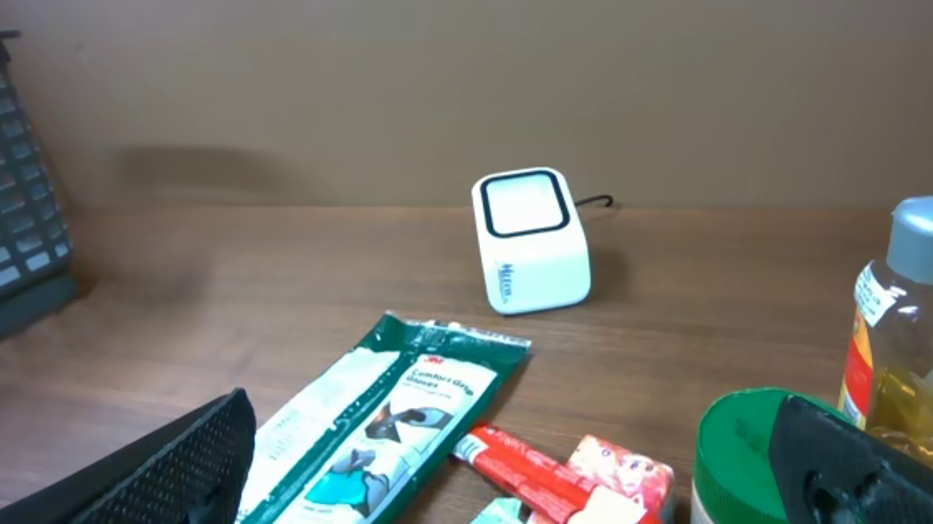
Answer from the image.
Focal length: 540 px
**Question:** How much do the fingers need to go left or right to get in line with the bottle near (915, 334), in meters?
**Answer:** Relative to the jaws, the side-to-side position of the bottle near (915, 334) is 0.162 m to the right.

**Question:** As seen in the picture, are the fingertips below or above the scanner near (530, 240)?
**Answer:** The fingertips appear below the scanner near (530, 240) in the picture.

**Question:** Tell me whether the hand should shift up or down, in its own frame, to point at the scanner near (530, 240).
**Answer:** For pointing at the scanner near (530, 240), the required vertical shift in gripper coordinates is down.

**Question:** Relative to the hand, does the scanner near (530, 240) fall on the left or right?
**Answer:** The lateral correction needed for the scanner near (530, 240) is to the right.

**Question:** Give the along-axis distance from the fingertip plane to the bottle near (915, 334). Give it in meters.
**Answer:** Looking down the gripper's axis, the fingertips are behind the bottle near (915, 334) by 0.106 m.

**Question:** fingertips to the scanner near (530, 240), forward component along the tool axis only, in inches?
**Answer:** The forward distance from the fingertips along the tool axis to the scanner near (530, 240) is 12.8 in.

